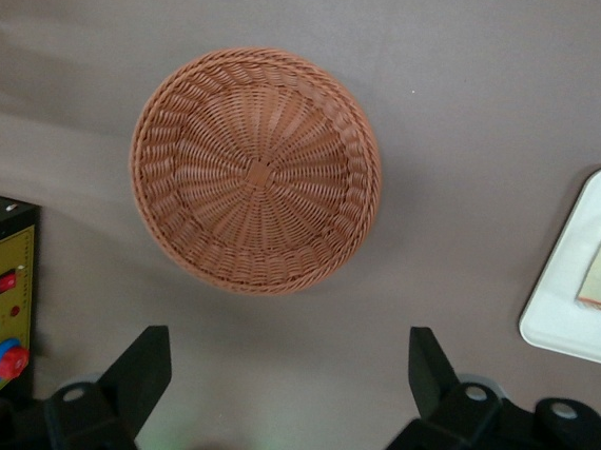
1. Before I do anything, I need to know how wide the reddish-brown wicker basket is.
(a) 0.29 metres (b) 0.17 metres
a
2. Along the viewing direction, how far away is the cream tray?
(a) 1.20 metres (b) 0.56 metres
b
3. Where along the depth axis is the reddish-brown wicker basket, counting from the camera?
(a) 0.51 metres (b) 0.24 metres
a
